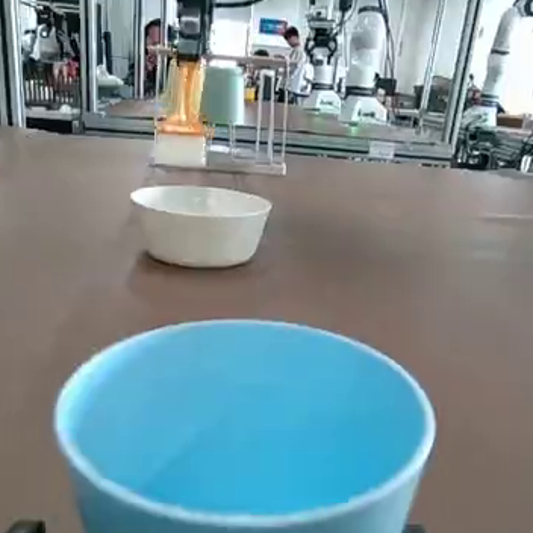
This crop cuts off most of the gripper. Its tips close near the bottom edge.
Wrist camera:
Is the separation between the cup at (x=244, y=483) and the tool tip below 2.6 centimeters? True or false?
True
